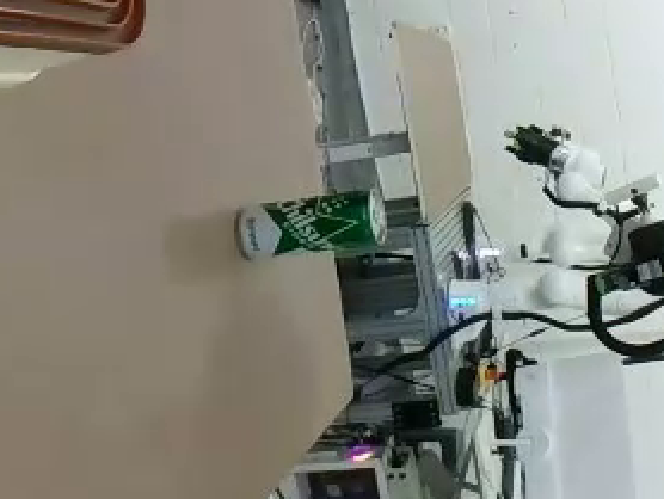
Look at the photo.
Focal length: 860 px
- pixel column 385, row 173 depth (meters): 4.4
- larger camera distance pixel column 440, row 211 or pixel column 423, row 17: pixel column 423, row 17
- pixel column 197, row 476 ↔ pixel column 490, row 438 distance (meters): 2.4
